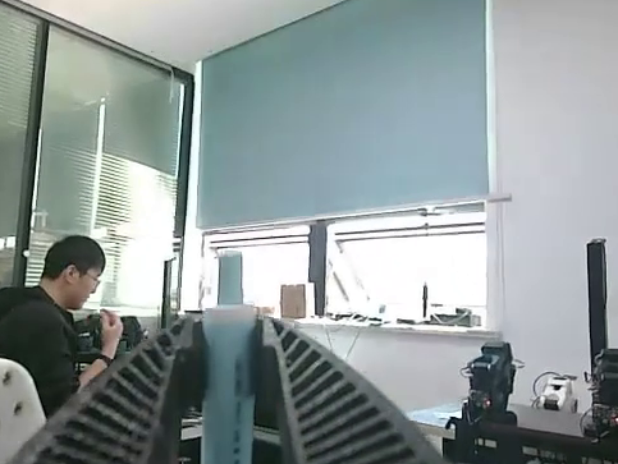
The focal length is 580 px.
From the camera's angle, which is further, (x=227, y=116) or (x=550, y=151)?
(x=227, y=116)

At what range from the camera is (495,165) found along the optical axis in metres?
2.588

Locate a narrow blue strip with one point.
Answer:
(225, 442)

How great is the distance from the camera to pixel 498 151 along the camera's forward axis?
8.498 feet

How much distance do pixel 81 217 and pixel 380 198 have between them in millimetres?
1702

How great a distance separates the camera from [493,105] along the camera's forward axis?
2619 millimetres

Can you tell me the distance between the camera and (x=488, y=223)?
2.576 meters

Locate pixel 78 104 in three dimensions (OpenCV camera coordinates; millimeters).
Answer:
(-1338, -744, 3293)

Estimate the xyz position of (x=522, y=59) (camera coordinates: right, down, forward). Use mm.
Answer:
(910, -739, 2566)

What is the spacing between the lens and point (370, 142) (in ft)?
9.778

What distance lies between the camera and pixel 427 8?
9.389ft

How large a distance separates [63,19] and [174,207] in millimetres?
1267

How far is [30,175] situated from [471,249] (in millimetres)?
2327

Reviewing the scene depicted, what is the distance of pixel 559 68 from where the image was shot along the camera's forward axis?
247.4 cm

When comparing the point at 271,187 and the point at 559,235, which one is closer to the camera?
the point at 559,235

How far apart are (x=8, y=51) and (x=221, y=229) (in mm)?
1535

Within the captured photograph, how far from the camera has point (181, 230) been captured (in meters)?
3.681
